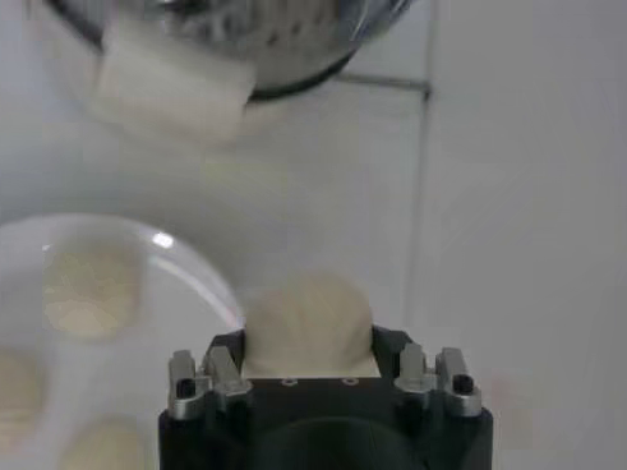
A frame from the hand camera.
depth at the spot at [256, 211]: 43.6 centimetres.
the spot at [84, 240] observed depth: 34.9 centimetres.
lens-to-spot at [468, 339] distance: 46.5 centimetres.
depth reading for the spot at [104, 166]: 37.2 centimetres.
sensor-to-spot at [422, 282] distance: 52.6 centimetres.
